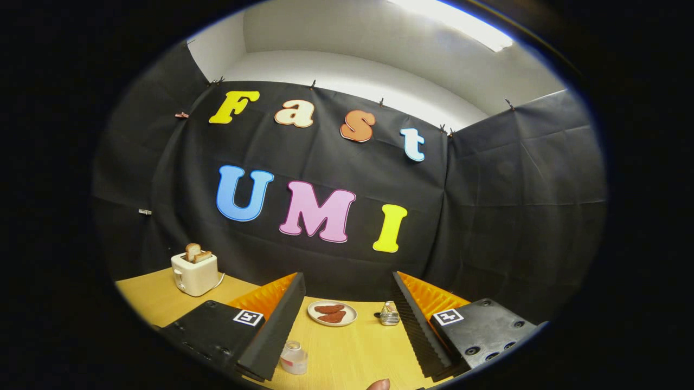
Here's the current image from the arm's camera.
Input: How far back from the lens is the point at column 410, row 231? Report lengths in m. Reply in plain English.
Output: The point at column 410, row 231 appears at a camera distance of 0.941 m.
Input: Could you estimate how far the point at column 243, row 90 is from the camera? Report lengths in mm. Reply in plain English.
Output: The point at column 243, row 90 lies at roughly 835 mm from the camera.
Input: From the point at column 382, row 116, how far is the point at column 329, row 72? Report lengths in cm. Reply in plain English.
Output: The point at column 329, row 72 lies at a distance from the point at column 382, row 116 of about 71.9 cm.
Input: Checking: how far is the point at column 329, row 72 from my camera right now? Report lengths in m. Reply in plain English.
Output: In camera coordinates, the point at column 329, row 72 has a depth of 1.097 m.
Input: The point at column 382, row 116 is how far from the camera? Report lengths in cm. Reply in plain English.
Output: The point at column 382, row 116 appears at a camera distance of 102.4 cm.
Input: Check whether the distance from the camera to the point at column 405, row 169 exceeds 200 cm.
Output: nope
